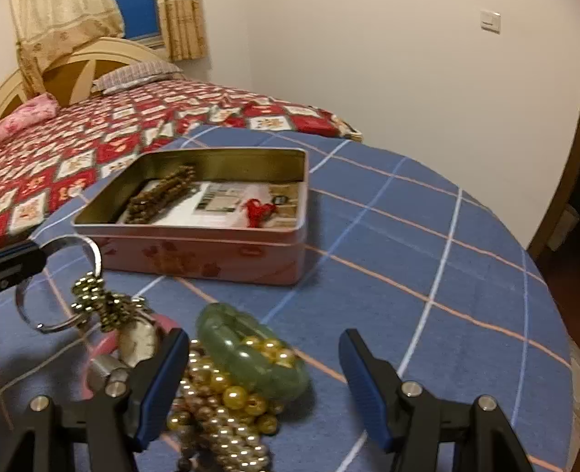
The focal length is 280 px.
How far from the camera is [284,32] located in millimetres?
1650

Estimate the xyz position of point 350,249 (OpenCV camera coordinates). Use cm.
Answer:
(5.2, 1.1, 23.5)

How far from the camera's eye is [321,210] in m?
0.279

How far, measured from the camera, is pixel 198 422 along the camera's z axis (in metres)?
0.106

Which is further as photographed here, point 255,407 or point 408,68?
point 408,68

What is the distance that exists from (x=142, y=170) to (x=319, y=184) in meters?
0.212

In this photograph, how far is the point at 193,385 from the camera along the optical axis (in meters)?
0.115

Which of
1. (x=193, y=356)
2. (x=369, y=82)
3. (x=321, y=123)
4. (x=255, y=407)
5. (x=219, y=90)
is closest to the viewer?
(x=255, y=407)

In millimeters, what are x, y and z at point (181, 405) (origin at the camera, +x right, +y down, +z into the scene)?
(-52, 82, 111)

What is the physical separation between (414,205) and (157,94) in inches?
46.45

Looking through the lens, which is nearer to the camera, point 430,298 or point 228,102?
point 430,298

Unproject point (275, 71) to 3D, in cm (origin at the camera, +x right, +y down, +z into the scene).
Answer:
(-7.8, -130.7, 194.5)

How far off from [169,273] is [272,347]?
112 mm

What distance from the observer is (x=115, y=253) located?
0.640 ft

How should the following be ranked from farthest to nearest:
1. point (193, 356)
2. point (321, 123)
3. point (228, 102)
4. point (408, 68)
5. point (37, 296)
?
point (408, 68) → point (228, 102) → point (321, 123) → point (37, 296) → point (193, 356)

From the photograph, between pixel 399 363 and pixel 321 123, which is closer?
pixel 399 363

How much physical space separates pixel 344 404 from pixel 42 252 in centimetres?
20.3

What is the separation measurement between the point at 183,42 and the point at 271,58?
27.82 inches

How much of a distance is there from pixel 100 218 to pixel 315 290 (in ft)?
0.697

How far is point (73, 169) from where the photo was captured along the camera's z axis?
38.4 cm

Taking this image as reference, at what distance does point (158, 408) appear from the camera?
0.066 m

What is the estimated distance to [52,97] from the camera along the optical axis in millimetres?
1278

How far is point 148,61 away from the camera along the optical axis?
1.507 metres
